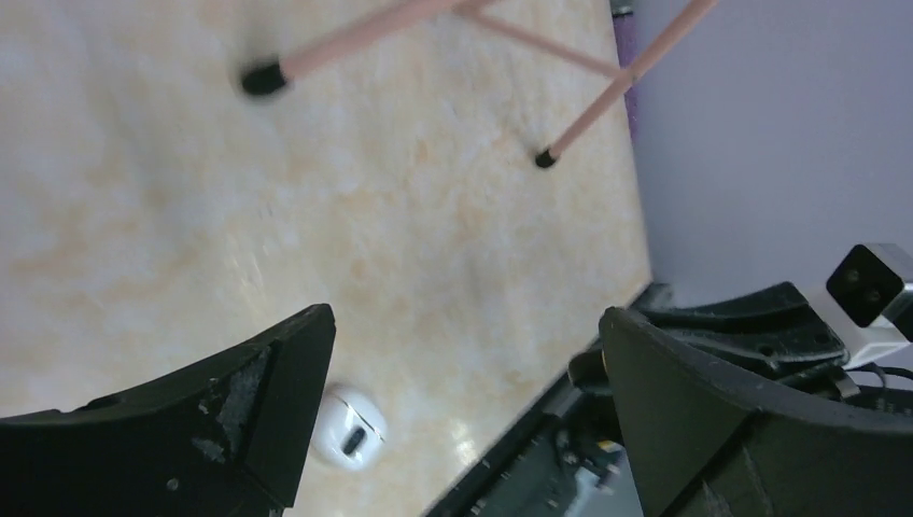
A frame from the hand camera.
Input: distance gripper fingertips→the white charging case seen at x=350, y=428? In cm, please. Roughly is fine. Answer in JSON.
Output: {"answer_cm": 19}
